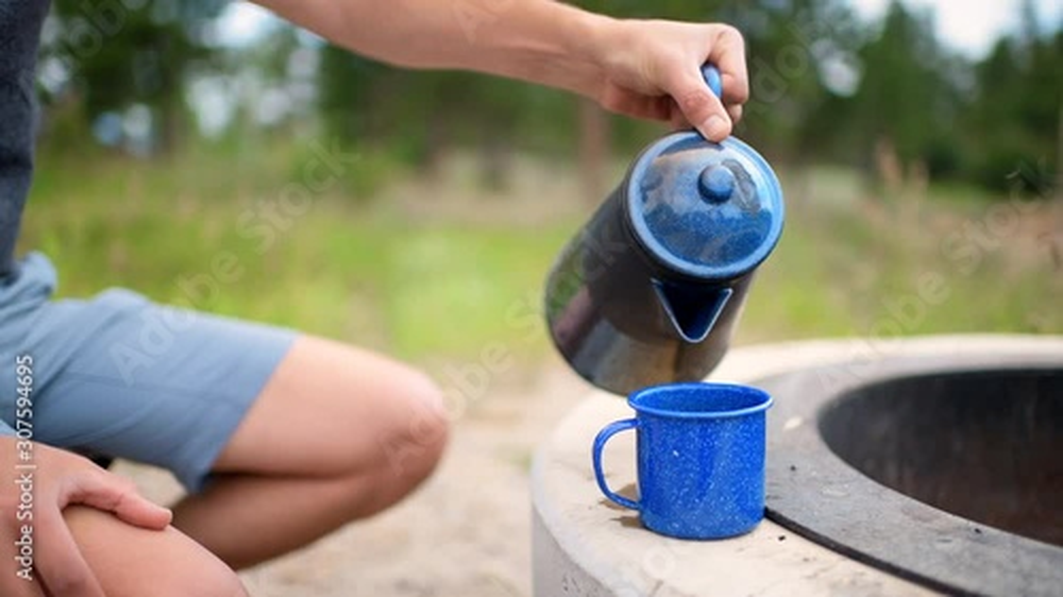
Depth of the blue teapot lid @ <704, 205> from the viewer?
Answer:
0.935m
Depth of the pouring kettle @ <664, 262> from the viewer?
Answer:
0.937m
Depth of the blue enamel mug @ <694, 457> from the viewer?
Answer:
0.879m
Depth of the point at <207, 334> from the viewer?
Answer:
1.100m
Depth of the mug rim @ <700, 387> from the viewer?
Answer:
0.941m
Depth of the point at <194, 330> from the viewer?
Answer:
1.106m
